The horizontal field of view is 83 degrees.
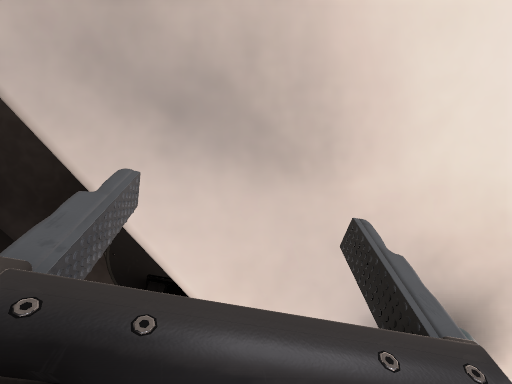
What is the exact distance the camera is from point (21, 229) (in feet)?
3.548

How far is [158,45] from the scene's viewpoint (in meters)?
0.167

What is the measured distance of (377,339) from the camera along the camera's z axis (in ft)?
0.214

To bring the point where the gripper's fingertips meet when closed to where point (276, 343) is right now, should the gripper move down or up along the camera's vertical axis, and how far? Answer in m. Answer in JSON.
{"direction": "down", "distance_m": 0.020}

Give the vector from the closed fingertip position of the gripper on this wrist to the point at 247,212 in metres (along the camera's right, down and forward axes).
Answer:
(-0.002, 0.005, 0.063)

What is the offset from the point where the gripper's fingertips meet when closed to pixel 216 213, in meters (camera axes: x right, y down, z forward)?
(-0.025, 0.006, 0.063)

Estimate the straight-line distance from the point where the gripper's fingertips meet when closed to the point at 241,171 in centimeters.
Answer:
5.5

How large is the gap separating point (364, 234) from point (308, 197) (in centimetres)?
7.5

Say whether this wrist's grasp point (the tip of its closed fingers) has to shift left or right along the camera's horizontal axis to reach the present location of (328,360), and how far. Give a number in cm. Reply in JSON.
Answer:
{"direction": "right", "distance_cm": 1.9}

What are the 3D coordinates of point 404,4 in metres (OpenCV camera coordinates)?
(0.083, -0.105, 0.161)

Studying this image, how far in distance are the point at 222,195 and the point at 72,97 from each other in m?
0.112

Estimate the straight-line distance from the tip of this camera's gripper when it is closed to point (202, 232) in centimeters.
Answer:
8.1

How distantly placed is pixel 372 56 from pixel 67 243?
180mm

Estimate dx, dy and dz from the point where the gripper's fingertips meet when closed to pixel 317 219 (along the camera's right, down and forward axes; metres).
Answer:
(0.051, 0.011, 0.067)

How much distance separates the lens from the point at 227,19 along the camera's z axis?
6.39 inches

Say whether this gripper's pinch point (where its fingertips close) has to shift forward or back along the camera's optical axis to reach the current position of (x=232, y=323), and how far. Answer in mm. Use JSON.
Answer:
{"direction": "back", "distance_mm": 93}

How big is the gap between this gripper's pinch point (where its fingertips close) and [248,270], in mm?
102

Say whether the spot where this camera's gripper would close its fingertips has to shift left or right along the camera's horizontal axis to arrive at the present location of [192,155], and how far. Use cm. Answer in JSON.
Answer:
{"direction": "left", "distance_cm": 3.8}

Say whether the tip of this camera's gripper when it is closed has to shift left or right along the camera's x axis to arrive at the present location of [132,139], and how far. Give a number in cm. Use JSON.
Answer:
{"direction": "left", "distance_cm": 7.7}

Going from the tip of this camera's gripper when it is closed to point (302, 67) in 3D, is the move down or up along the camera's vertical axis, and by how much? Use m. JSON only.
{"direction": "up", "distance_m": 0.085}
